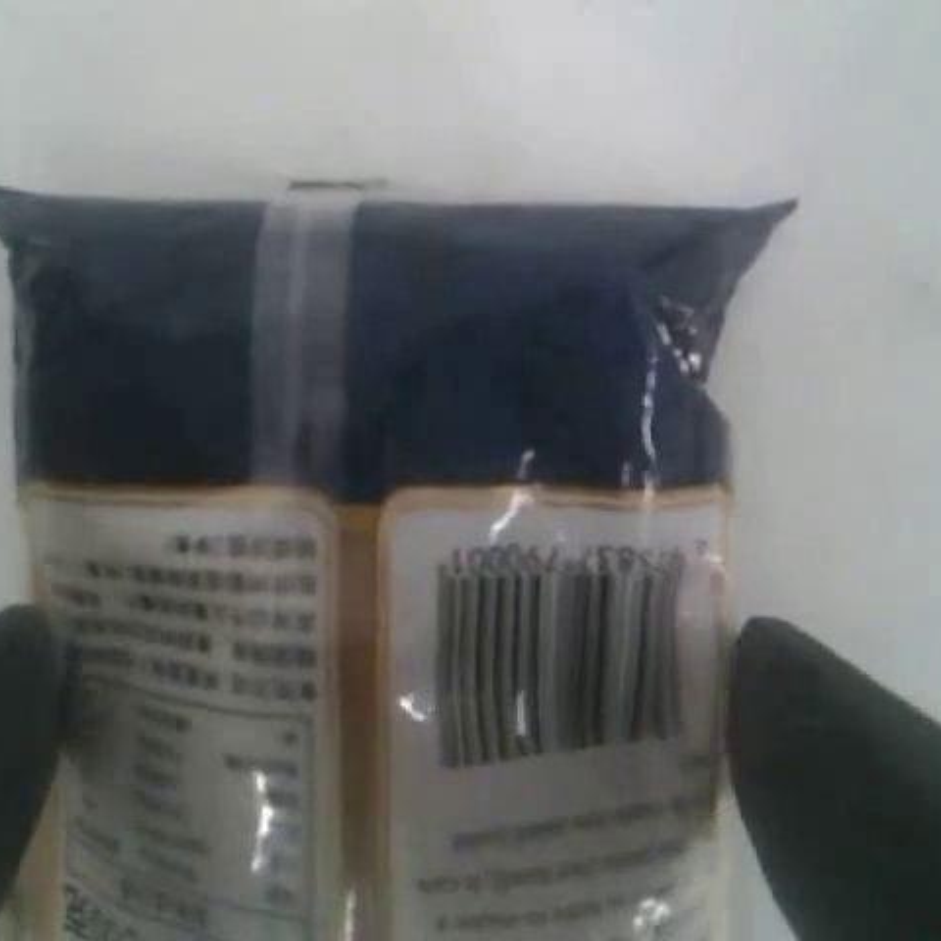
| fingertip distance (the bag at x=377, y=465) | 1.3 inches. |
